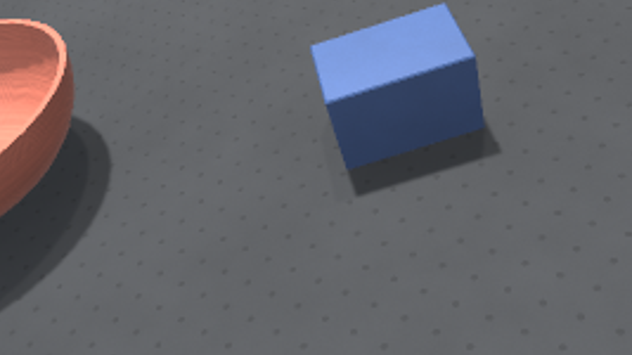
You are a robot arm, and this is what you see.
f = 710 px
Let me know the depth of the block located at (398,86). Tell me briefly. About 25.2 cm from the camera.
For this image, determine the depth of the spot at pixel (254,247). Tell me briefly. Somewhere near 25.7 cm.
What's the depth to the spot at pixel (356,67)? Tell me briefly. Estimated at 26.3 cm.
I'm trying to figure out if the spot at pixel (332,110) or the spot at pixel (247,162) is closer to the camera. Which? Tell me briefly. The spot at pixel (332,110) is closer to the camera.
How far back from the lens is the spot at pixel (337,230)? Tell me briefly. Close to 25.2 cm.
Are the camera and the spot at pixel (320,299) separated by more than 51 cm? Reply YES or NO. NO
